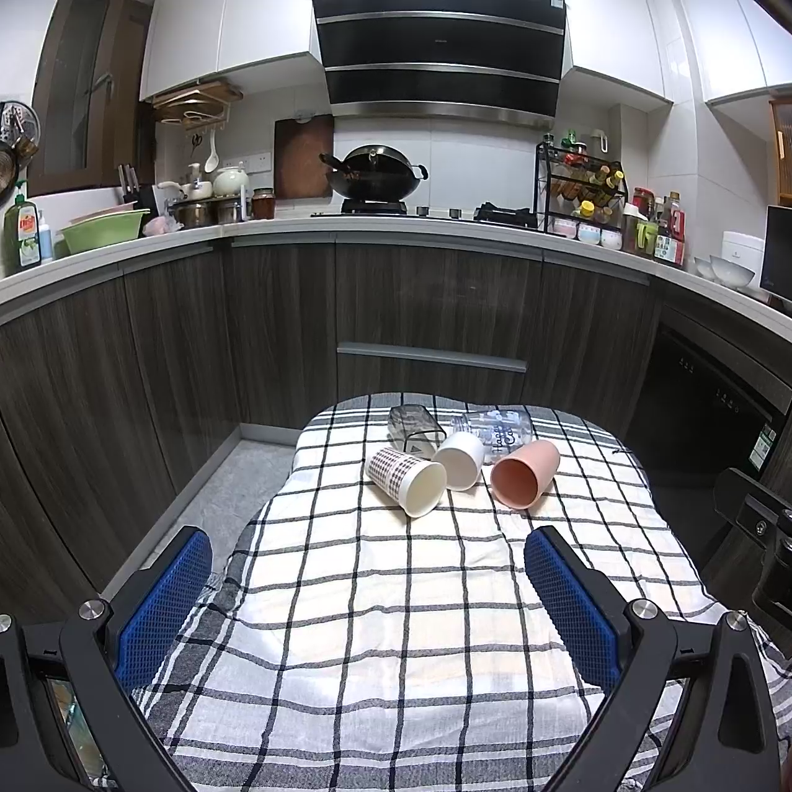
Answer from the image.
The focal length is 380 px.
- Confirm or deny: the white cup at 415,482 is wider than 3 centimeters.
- Yes.
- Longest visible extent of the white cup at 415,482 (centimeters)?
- About 10 centimeters.
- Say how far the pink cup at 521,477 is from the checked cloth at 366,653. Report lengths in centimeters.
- About 31 centimeters.
